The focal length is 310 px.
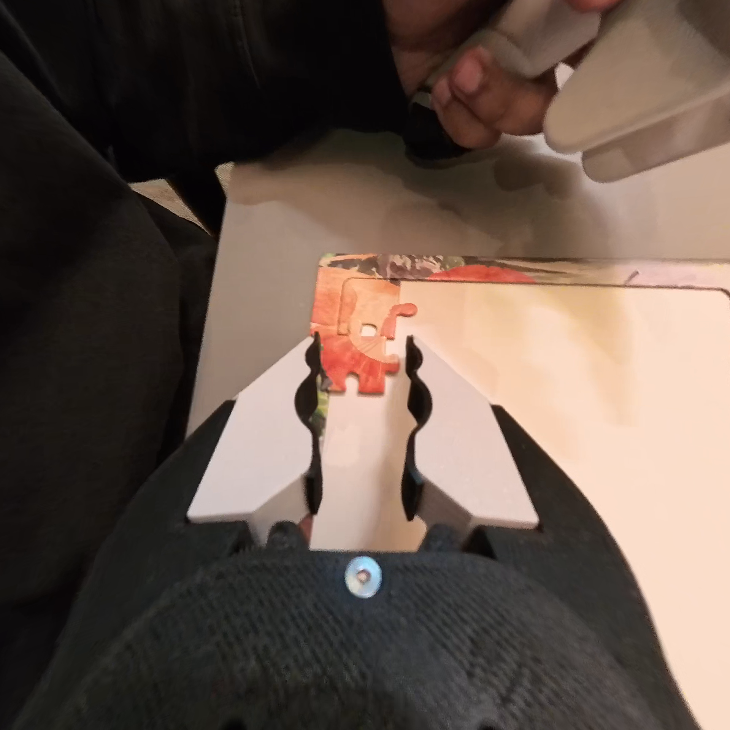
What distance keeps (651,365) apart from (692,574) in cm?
8.7

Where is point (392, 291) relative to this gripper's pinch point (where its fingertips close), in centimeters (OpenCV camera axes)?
(1.6, -2.7, 2.0)

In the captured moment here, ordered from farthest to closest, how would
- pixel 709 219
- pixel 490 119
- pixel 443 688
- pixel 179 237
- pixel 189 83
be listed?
pixel 179 237, pixel 189 83, pixel 709 219, pixel 490 119, pixel 443 688

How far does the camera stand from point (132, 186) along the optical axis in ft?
3.079

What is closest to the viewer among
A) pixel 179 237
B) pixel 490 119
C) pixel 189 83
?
pixel 490 119

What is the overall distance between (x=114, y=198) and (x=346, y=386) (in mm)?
151

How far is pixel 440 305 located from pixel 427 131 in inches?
3.47

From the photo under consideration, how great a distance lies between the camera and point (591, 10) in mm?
90

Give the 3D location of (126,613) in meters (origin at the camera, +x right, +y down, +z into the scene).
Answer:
(-0.038, 0.040, 0.049)

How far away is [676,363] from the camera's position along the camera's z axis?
0.468 feet

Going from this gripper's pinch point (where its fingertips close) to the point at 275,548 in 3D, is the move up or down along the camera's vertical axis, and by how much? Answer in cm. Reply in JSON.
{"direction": "down", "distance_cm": 4.8}

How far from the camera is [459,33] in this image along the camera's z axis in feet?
0.449

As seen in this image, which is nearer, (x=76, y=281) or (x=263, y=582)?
(x=263, y=582)

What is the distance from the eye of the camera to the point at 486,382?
0.505ft

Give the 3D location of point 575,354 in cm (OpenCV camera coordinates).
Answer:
(10.3, -0.5, 15.0)

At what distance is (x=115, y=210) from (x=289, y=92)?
11.0 cm

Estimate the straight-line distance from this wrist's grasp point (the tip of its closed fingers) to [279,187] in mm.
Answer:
126

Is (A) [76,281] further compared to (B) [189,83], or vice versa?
(B) [189,83]

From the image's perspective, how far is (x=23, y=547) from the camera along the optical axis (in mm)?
122

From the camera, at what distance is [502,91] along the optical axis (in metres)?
0.125

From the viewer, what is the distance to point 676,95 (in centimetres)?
8.4

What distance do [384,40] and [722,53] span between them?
120mm

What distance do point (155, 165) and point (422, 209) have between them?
0.205 metres

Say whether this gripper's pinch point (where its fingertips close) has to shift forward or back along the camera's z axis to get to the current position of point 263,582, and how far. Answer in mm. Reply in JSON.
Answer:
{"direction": "back", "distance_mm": 104}

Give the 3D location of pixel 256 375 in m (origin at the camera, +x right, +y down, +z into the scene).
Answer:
(-0.062, 0.006, 0.174)

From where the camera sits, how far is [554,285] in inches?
6.27
